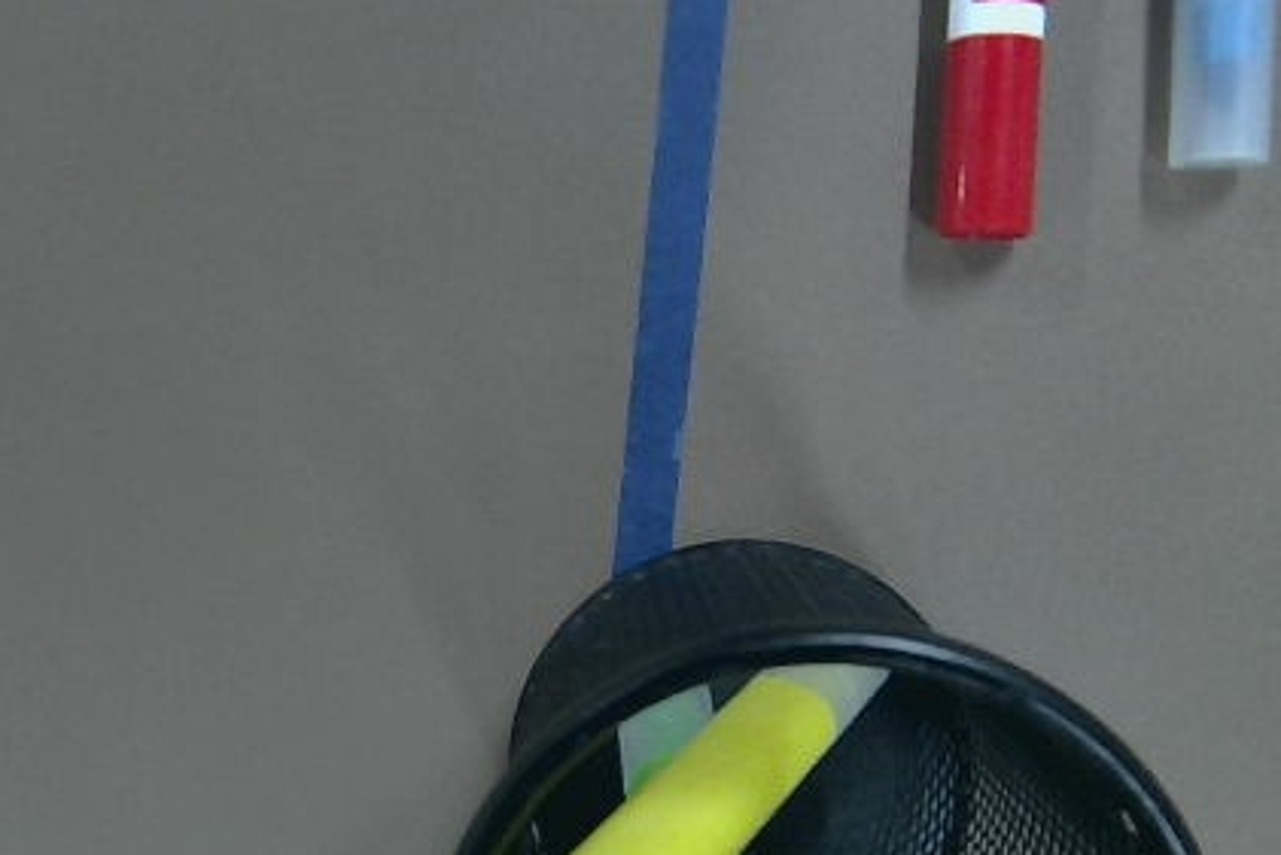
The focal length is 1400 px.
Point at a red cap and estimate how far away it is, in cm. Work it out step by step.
Location: (990, 108)
Edges: (983, 238), (995, 35)
Size in pixels = sqrt((995 - 983)**2 + (238 - 35)**2) = 203 px
True size ~ 3.2 cm
Distance from the camera = focal length * true size / size in pixels = 1400 * 3.2 / 203 = 22.1 cm
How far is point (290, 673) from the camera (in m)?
0.252
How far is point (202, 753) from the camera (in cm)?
25.4
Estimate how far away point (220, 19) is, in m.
0.237
